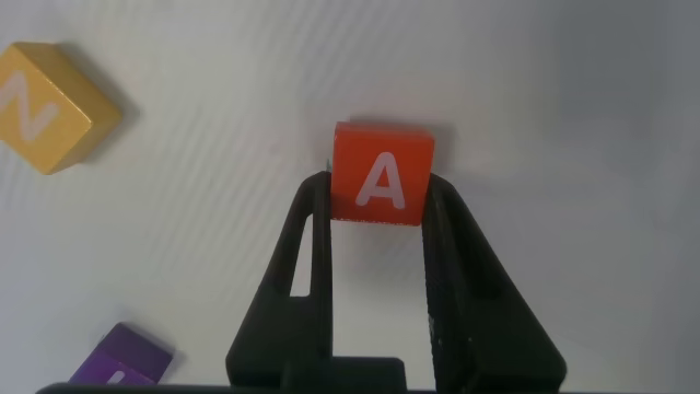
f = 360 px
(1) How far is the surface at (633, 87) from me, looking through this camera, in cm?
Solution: Depth: 11.7 cm.
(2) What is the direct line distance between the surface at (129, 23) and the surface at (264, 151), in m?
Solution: approx 0.058 m
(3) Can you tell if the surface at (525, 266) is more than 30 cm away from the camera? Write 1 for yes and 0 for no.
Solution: 0
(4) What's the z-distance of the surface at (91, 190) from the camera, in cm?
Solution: Roughly 13.6 cm from the viewpoint.
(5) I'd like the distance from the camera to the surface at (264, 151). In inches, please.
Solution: Depth: 5.1 in.
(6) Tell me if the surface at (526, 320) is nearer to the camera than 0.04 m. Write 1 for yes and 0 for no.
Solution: 0
